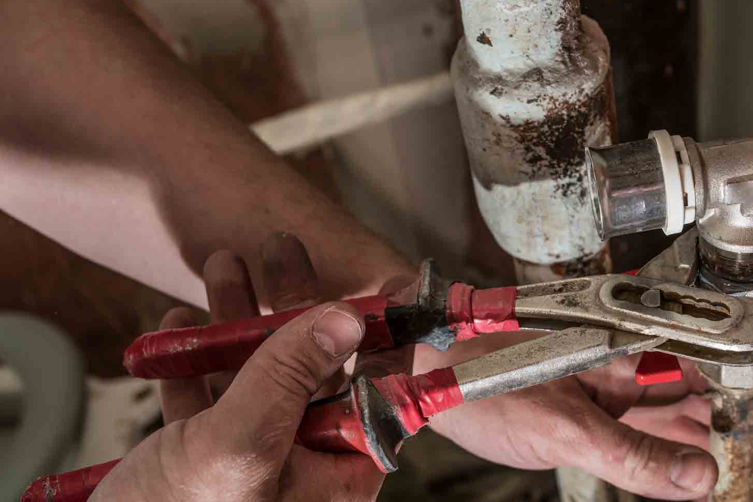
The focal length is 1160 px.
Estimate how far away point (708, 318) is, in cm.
40.9
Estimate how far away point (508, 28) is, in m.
0.41
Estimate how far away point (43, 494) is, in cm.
40.7
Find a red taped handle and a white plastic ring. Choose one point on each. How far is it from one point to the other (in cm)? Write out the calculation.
Red taped handle: pixel (311, 435), depth ≈ 40.7 cm
White plastic ring: pixel (670, 182), depth ≈ 39.0 cm
Difference across the image ≈ 15.1 cm
Depth difference = 40.7 − 39.0 = 1.7 cm
Total distance = √(difference across the image² + depth difference²) = √(15.1² + 1.7²) = 15.2 cm
